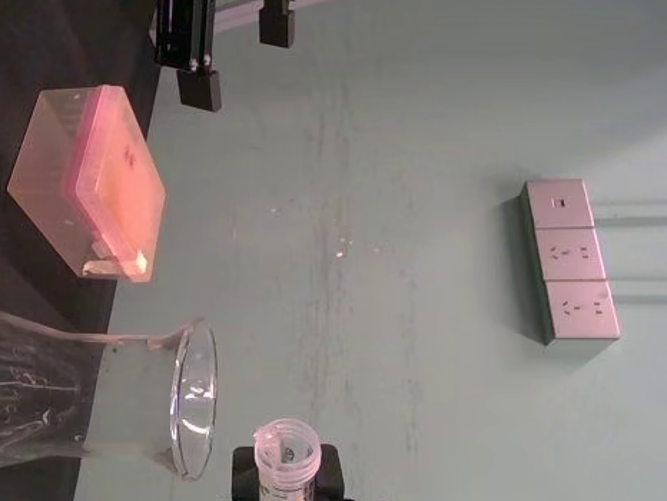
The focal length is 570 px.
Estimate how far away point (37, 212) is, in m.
0.338
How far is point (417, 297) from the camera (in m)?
0.807
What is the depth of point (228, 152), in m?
0.945
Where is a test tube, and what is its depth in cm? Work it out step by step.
Location: (286, 493)
Endpoints: (259, 497), (314, 497)
Size in pixels = 314 - 259 = 55 px
True size ≈ 1.4 cm
Depth = focal length · true size / size in pixels = 570 · 1.4 / 55 = 14.5 cm
